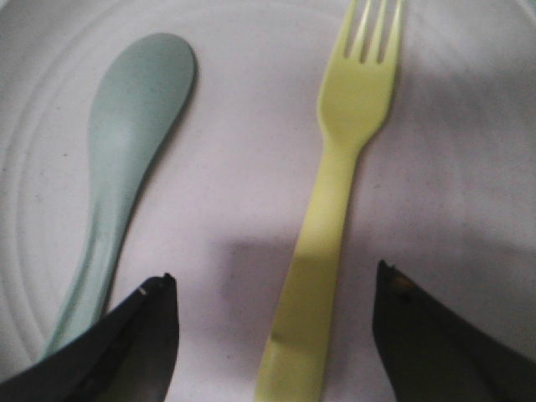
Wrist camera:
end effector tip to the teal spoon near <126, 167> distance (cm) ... 7.6
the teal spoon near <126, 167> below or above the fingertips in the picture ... above
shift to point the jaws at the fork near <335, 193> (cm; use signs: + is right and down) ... [2.2, -1.9]
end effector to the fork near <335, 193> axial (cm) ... 3.9
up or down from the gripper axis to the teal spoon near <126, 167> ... up
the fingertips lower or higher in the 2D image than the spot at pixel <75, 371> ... higher
